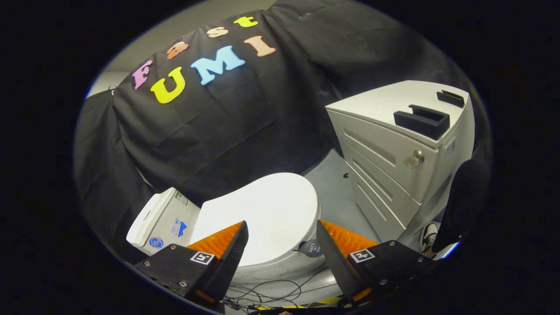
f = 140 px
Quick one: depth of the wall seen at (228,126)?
90.0 cm
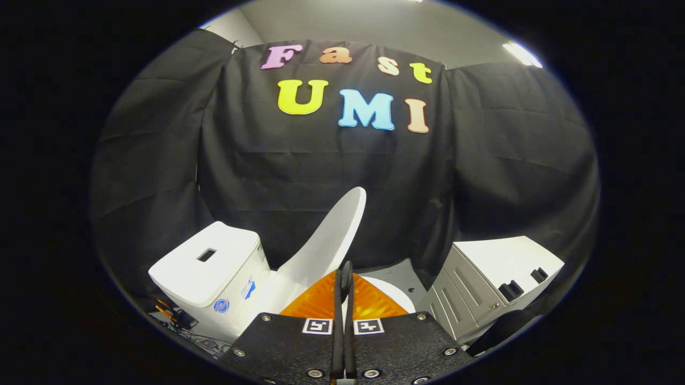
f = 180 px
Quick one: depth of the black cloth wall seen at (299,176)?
97.3 cm
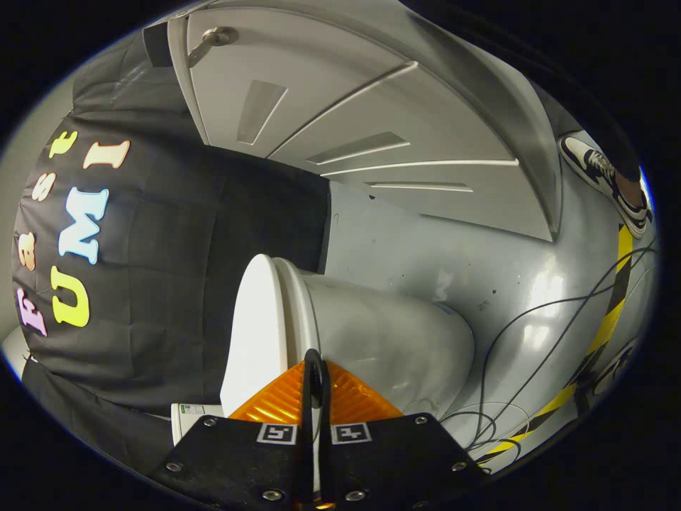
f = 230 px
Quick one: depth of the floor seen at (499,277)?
37.9 cm
